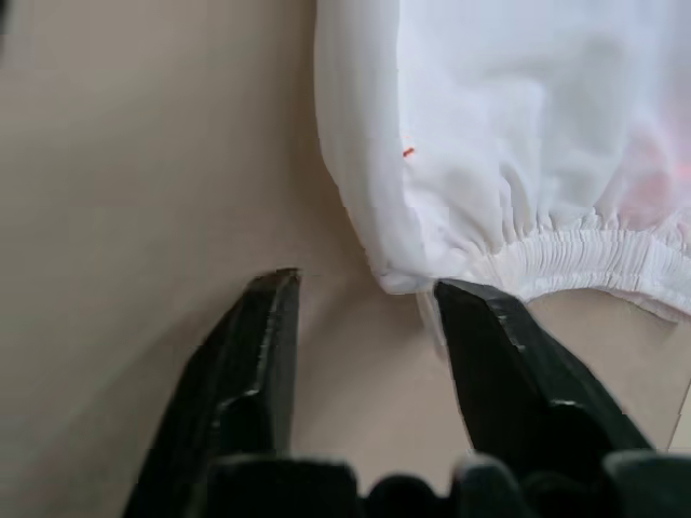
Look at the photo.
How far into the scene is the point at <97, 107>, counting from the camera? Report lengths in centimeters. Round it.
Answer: About 9 cm.
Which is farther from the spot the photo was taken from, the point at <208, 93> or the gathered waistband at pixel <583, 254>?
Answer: The gathered waistband at pixel <583, 254>.
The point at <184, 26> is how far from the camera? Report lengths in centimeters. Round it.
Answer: About 9 cm.
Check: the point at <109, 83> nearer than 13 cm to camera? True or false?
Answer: True.
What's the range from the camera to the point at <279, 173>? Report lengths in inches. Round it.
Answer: About 4 in.
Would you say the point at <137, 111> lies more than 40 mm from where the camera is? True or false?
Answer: True.
